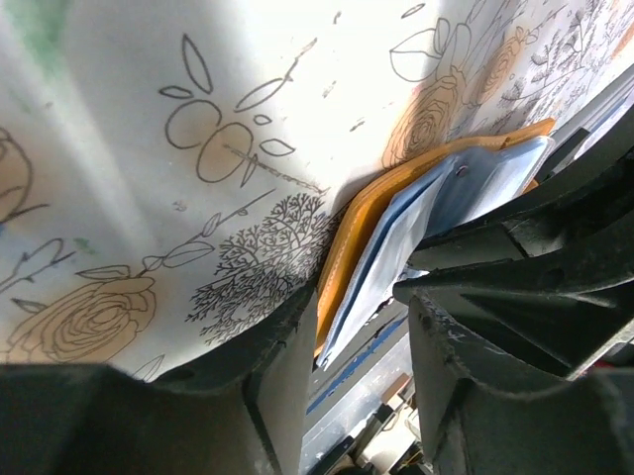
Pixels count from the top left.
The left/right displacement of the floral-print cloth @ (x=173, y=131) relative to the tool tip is 2.8 centimetres to the left.
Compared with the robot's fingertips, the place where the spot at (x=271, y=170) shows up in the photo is higher.
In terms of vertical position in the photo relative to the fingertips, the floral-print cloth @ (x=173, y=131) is further up.
